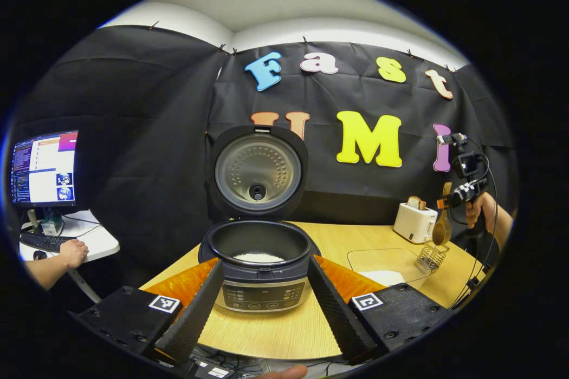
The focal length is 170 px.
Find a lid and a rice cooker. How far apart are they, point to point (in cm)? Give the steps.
Lid: at (258, 171), depth ≈ 38.5 cm
Rice cooker: at (270, 286), depth ≈ 19.1 cm
Difference across the image ≈ 19.0 cm
Depth difference = 38.5 - 19.1 = 19.4 cm
Distance = √(difference across the image² + depth difference²) = √(19.0² + 19.4²) = 27.2 cm
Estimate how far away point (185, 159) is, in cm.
88.5
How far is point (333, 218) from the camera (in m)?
0.812
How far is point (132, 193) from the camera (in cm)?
67.4
